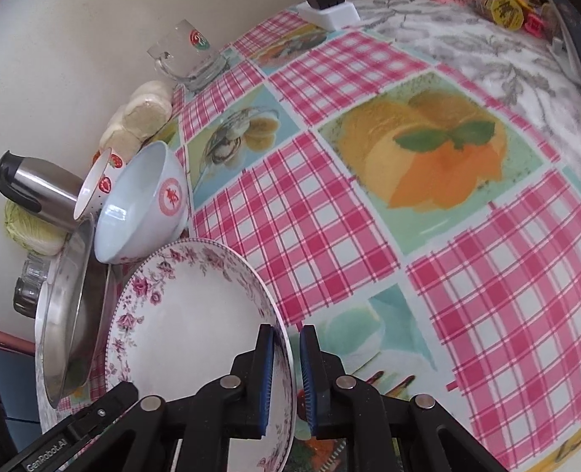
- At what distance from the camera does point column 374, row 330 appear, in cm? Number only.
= 11
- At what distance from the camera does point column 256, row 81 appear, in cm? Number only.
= 26
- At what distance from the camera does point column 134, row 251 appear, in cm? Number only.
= 16
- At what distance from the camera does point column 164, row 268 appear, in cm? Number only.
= 17
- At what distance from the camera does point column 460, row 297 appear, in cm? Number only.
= 10
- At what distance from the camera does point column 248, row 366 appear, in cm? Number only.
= 9
